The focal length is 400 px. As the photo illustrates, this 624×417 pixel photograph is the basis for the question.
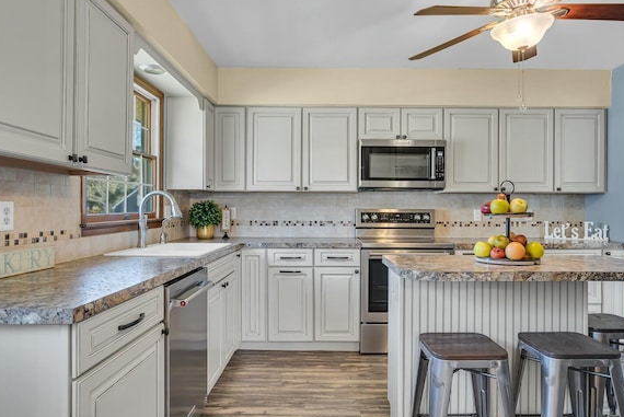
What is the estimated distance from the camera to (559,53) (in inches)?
128

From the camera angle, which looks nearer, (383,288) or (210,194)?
(383,288)

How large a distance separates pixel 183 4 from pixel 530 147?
3.08m

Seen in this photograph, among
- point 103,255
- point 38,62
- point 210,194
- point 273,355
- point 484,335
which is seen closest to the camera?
point 38,62

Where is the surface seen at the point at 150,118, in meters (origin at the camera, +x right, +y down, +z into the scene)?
(-1.30, -0.72, 3.28)

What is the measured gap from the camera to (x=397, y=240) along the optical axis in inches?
144

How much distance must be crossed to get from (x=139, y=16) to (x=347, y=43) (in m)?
1.55

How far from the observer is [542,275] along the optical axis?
1627mm

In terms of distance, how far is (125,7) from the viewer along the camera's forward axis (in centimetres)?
197

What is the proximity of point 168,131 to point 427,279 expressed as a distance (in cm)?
261

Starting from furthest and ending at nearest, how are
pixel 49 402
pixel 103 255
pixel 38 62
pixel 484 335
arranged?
1. pixel 103 255
2. pixel 484 335
3. pixel 38 62
4. pixel 49 402

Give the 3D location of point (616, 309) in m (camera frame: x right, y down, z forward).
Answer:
(2.52, 0.83, 3.25)

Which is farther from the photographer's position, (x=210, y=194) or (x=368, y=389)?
(x=210, y=194)

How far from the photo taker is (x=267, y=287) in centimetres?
335

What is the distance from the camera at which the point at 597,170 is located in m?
3.62

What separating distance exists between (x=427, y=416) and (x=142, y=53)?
248 cm

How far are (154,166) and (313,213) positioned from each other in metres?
1.49

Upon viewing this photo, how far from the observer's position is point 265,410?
2.32 m

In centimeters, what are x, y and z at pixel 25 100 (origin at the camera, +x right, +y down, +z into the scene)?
(-93, -35, 134)

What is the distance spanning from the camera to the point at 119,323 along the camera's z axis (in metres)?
1.31

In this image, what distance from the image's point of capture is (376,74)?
3652 mm

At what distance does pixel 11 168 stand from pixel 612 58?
13.9 ft

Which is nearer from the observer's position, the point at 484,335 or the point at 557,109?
the point at 484,335
